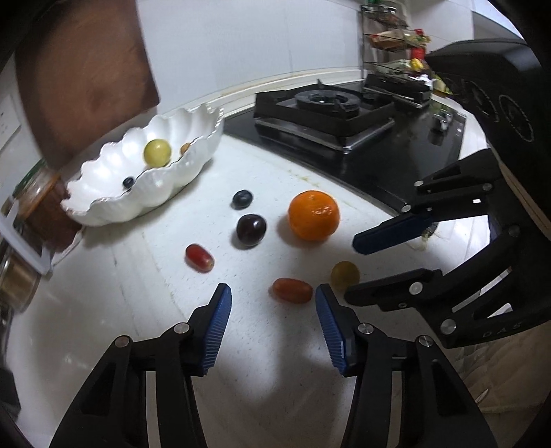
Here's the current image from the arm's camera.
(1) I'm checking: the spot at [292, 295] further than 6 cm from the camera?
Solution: Yep
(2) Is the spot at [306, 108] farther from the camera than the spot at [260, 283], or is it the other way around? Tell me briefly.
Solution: Probably the spot at [306, 108].
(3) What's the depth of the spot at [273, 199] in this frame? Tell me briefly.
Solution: Maybe 22.7 cm.
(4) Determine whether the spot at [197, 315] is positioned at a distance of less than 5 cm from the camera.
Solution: Nope
